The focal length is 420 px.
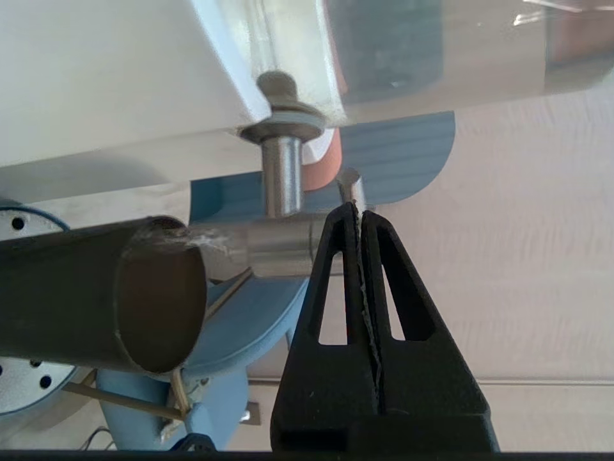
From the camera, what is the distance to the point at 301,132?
17.2 centimetres

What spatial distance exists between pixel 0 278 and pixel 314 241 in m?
0.163

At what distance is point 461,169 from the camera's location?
100.9 centimetres

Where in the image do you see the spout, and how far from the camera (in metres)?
[265, 246], 0.176 metres

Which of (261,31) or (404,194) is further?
(404,194)

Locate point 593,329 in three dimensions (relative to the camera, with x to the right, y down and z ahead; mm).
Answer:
(686, 237, 972)

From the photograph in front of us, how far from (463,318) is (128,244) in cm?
102.3

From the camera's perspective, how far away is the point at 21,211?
0.889ft

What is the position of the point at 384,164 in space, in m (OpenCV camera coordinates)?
(0.197, -0.165, 1.054)

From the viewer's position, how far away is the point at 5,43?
130 millimetres

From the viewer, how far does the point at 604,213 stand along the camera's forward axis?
36.41 inches

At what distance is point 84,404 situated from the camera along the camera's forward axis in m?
1.295

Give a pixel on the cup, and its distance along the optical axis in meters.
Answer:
(54, 301), 0.195 meters

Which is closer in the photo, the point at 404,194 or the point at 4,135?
the point at 4,135

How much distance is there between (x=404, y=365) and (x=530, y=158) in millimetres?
1024

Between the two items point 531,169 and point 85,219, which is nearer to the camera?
point 85,219

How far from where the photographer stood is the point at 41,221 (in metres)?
0.286

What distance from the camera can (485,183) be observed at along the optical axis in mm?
996

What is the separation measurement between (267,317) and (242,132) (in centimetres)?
64.9
